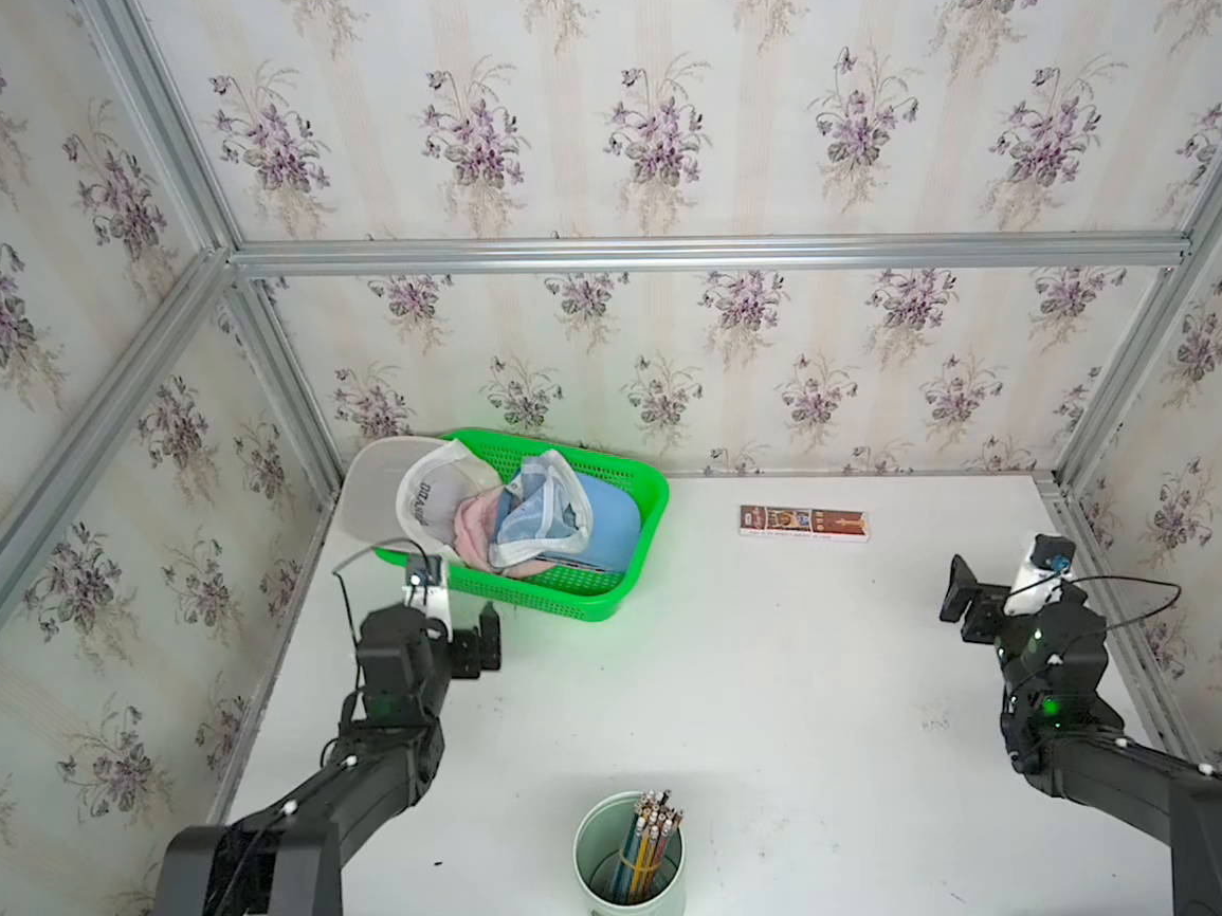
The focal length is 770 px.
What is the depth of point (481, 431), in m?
1.19
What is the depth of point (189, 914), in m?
0.45
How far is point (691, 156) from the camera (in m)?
0.91
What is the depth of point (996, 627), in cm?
80.2
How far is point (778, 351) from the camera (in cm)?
111.0
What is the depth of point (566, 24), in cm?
80.7
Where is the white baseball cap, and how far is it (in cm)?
(400, 494), 105.8 cm
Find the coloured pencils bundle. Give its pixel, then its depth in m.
(657, 822), 0.698 m
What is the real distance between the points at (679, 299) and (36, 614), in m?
0.79
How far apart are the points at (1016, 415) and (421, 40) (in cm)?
93.5
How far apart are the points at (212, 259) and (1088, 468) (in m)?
1.27
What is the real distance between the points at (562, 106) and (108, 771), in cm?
85.0
